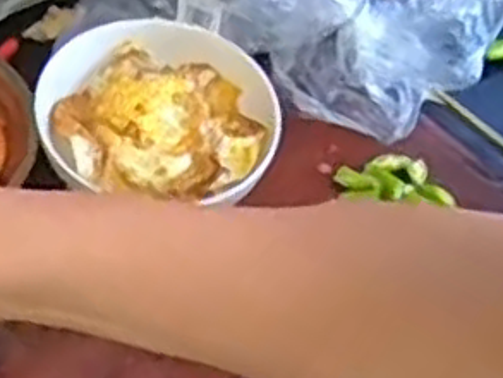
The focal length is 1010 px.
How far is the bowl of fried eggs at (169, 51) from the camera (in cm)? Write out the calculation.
Edges: (33, 110), (281, 110)
Physical span ≈ 16.5 cm
Span in pixels = 281 - 33 = 248 px
Depth = focal length * physical span / span in pixels = 1010 * 16.5 / 248 = 67.2 cm
